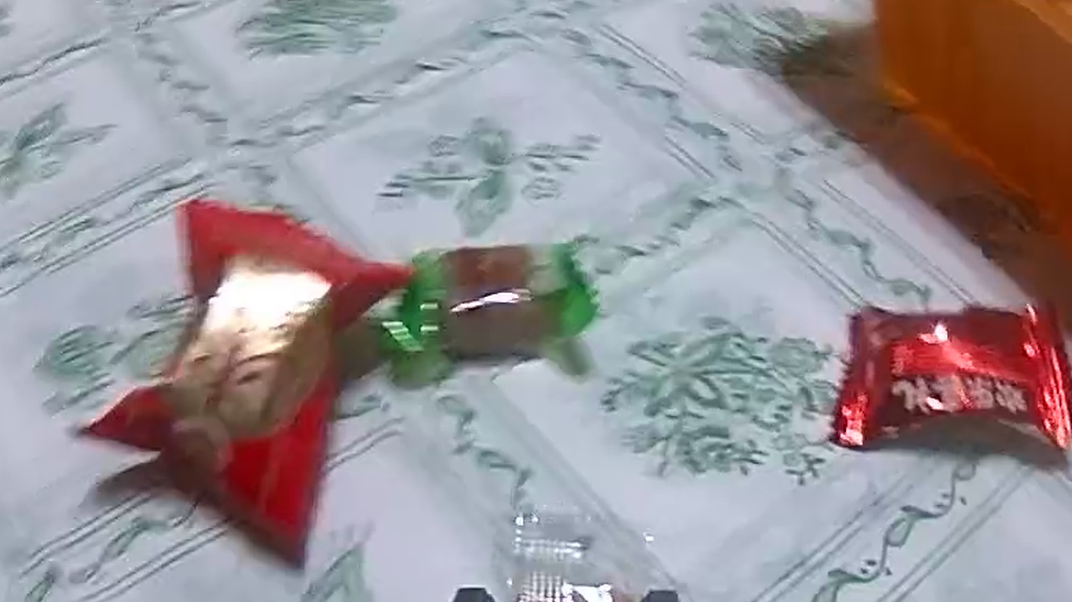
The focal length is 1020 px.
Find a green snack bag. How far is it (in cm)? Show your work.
Pixel: (474, 298)
Opposite edges: (378, 329), (585, 276)
Size in pixels = √((585 - 378)² + (329 - 276)²) = 214 px
Actual size ≈ 4.3 cm
Depth = focal length · actual size / size in pixels = 1020 · 4.3 / 214 = 20.5 cm
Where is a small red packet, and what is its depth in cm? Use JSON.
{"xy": [968, 360], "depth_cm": 19.6}
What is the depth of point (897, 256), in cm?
23.2
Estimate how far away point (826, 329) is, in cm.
21.8
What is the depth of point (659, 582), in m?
0.180
